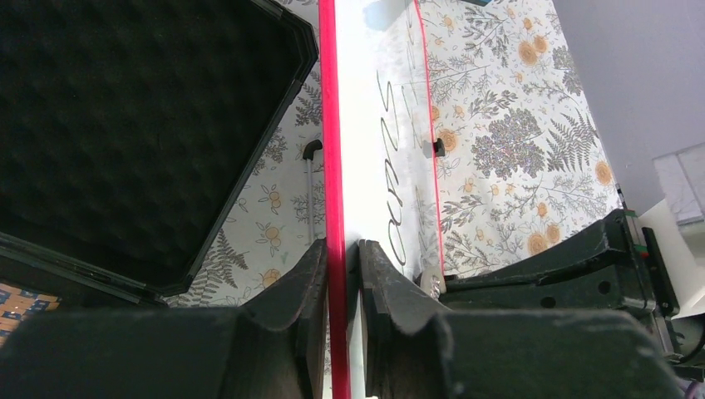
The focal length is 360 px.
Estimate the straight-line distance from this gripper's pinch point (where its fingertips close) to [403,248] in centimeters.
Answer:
7.9

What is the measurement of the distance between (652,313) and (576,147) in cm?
47.6

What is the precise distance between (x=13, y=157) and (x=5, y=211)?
38 mm

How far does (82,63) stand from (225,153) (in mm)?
91

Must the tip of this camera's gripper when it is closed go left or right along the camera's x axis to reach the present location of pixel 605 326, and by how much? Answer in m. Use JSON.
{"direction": "right", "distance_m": 0.026}

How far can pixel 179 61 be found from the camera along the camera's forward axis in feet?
0.678

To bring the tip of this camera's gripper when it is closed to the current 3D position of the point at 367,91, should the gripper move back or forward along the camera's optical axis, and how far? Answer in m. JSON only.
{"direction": "forward", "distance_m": 0.028}

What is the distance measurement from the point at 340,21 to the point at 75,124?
0.180 meters

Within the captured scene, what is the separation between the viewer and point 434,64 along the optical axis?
18.61 inches

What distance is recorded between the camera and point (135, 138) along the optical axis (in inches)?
8.80

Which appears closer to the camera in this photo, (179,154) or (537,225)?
(179,154)

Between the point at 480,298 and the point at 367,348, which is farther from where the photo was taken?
the point at 480,298

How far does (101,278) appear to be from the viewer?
0.243 metres

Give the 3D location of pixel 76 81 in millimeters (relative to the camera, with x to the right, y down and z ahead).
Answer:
(-161, -71, 205)

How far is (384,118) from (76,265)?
22.4 cm

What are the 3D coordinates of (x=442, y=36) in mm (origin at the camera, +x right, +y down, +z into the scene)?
(121, -229, 487)

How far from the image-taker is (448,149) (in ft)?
1.510

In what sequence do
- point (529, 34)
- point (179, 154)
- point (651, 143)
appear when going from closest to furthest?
1. point (179, 154)
2. point (529, 34)
3. point (651, 143)

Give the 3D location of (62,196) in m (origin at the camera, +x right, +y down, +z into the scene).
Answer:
(-0.191, -0.005, 0.232)

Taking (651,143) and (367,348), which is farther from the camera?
(651,143)

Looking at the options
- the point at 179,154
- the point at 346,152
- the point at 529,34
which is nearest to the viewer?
the point at 346,152

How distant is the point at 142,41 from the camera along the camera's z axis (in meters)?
0.200

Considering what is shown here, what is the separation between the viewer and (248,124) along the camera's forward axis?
22.5 centimetres

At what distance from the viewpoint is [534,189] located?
0.518 m

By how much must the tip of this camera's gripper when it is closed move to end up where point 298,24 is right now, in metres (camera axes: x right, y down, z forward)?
(-0.028, -0.116, 0.043)

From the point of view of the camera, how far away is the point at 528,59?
21.96 inches

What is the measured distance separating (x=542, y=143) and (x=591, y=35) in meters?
0.267
